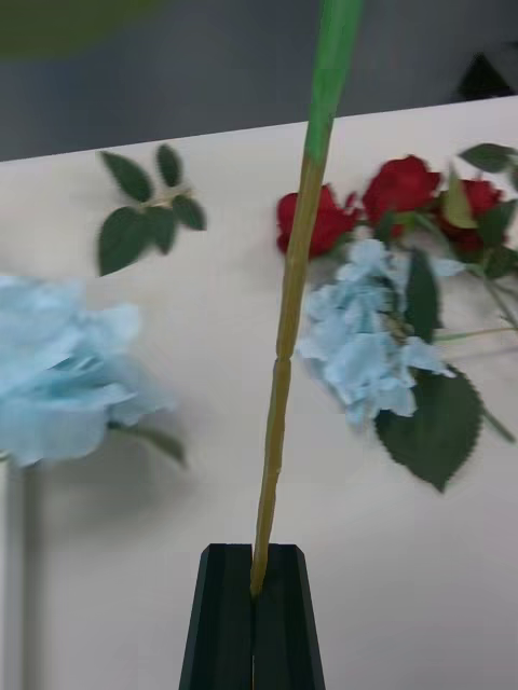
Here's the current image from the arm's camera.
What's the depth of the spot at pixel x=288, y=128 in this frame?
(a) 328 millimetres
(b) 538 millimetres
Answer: b
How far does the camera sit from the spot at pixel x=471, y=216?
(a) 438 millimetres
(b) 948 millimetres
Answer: a
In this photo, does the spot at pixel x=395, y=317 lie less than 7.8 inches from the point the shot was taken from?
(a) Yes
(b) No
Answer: b
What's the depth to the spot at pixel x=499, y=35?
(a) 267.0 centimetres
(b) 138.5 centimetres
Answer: a
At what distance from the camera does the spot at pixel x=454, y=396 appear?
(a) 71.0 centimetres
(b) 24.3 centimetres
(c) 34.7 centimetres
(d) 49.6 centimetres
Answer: c
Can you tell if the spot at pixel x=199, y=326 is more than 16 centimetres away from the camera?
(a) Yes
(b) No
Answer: a
